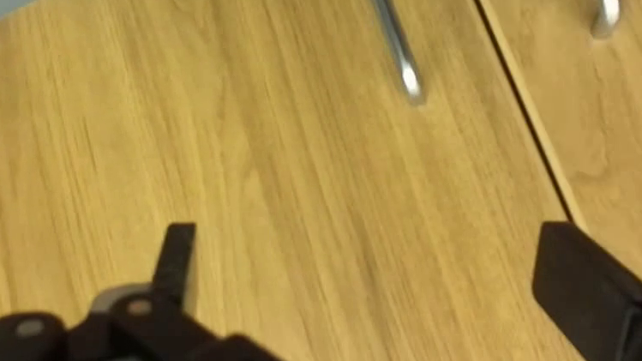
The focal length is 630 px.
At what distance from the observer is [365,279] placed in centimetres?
28.4

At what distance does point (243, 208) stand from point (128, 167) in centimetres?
6.9

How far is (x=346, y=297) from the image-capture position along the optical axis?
0.934ft

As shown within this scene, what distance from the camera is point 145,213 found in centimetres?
31.5

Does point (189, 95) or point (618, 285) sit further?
point (189, 95)

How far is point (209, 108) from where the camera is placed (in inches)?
12.35

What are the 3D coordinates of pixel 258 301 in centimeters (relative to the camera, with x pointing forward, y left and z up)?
(29.4, 3.0, -5.7)

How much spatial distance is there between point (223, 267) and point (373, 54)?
12.3 cm

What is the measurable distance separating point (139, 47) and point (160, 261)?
0.224 metres

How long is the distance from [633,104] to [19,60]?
311 millimetres

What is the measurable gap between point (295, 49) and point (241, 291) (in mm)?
120

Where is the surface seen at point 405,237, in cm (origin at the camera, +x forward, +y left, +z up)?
(28.2, -3.6, -2.5)

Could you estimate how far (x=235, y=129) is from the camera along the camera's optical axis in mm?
308

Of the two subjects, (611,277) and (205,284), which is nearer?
(611,277)

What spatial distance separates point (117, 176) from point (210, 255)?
6.8cm

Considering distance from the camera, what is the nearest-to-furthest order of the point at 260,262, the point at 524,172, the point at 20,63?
the point at 524,172 < the point at 260,262 < the point at 20,63

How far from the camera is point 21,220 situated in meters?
0.333

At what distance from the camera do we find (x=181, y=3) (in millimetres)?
325

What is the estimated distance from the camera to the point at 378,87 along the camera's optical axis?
294 mm

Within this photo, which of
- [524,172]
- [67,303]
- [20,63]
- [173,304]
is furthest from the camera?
[20,63]

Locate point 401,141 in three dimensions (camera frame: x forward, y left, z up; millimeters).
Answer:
(288, -35, 18)

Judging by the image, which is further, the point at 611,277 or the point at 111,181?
the point at 111,181

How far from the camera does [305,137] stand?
299 millimetres
